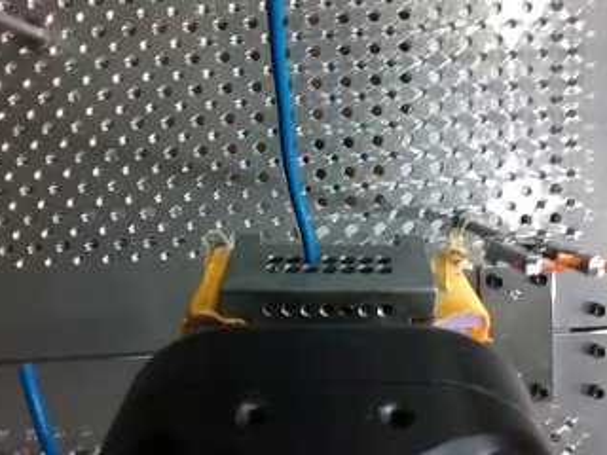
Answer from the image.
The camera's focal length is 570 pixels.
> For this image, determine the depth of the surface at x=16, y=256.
0.404 metres
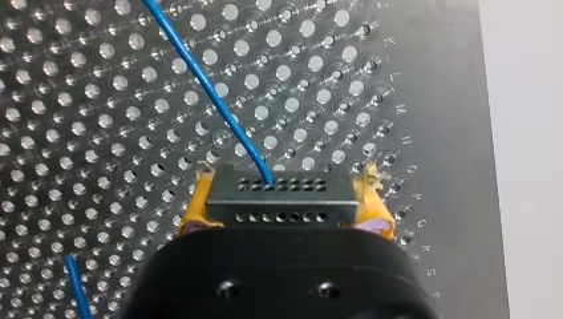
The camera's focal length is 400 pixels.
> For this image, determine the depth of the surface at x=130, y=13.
0.236 metres
